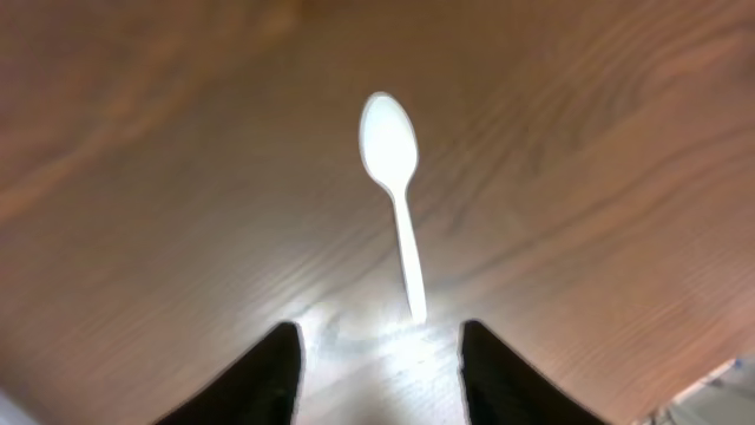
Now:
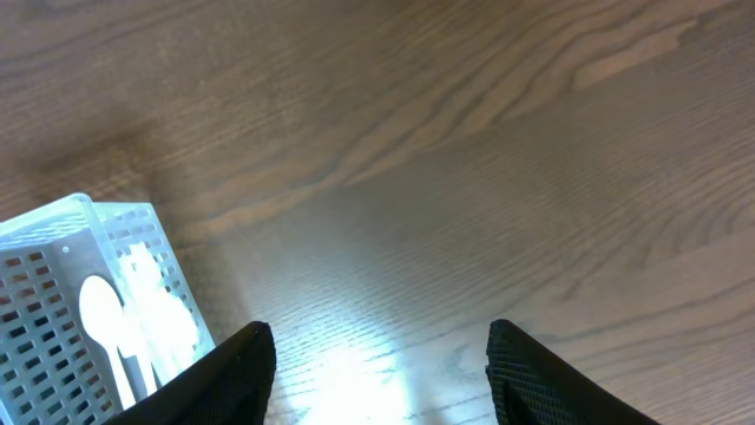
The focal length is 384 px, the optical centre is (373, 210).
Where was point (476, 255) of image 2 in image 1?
[324, 202]
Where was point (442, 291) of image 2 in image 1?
[293, 256]
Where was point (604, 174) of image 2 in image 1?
[471, 58]
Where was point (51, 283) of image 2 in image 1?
out of view
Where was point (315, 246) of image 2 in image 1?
[103, 237]
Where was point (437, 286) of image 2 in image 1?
[283, 252]
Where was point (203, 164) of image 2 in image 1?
out of view
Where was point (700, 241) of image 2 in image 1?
[603, 125]
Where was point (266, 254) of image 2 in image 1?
[36, 263]
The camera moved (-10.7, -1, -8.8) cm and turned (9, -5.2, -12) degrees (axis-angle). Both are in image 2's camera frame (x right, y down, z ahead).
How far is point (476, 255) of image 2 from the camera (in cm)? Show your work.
Match in image 1: (324, 202)
Lens distortion: small
Corrected for the turn = (324, 202) rotated by (-9, 5.2, 12) degrees = (355, 256)
Disparity in x = 355 - 476 = -121 px
Pixels from centre = 355 - 373 = -18 px
Depth = (focal length * move right - pixels from centre * move ahead) / disparity = (384 * (-10.7) - (-18) * (-8.8)) / (-121) = (-4108.8 - 158.4) / (-121) = -4267.2 / (-121) = 35.3 cm
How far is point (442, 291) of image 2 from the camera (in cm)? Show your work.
Match in image 1: (293, 256)
Lens distortion: small
Corrected for the turn = (293, 256) rotated by (-9, 5.2, 12) degrees = (313, 303)
Disparity in x = 313 - 442 = -129 px
Pixels from centre = 313 - 373 = -60 px
Depth = (focal length * move right - pixels from centre * move ahead) / disparity = (384 * (-10.7) - (-60) * (-8.8)) / (-129) = (-4108.8 - 528) / (-129) = -4636.8 / (-129) = 35.9 cm
